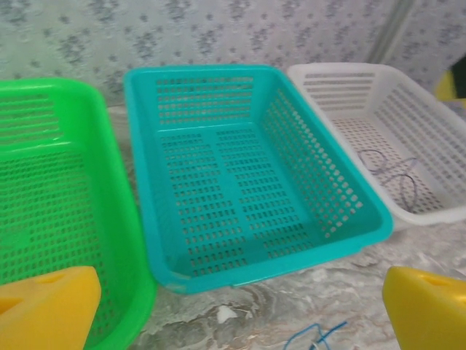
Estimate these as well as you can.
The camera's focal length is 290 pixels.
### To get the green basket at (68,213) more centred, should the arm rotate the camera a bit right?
no

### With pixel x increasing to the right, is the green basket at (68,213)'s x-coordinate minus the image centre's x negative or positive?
negative

